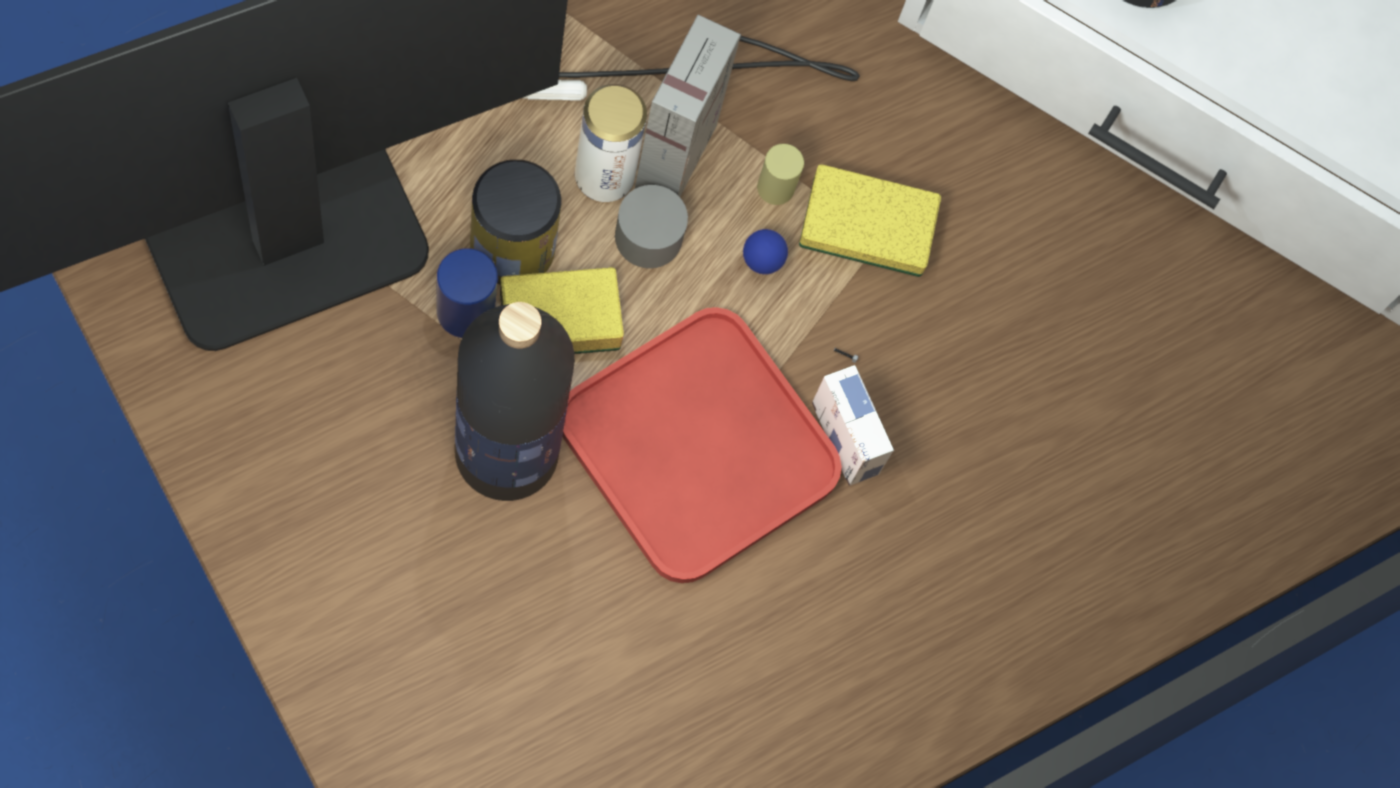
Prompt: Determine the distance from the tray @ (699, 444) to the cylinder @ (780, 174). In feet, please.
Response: About 0.8 ft apart.

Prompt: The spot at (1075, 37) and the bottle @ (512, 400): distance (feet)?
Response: roughly 2.0 ft

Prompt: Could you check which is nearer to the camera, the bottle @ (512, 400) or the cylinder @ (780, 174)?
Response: The bottle sits closer.

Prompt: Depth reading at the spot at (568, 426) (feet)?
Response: I'd say 6.7 ft.

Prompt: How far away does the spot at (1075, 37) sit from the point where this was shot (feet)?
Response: Maybe 6.7 ft.

